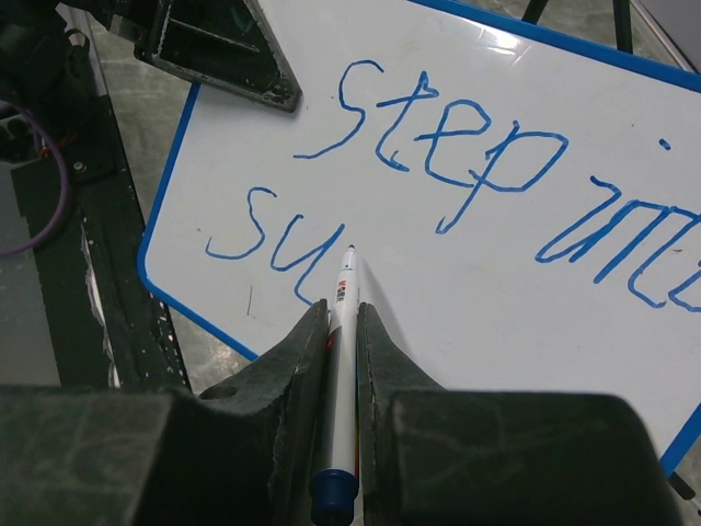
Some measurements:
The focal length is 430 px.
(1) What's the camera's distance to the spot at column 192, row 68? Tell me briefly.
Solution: Roughly 9.1in.
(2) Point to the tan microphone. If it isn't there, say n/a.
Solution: n/a
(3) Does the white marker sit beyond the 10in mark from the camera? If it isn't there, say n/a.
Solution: no
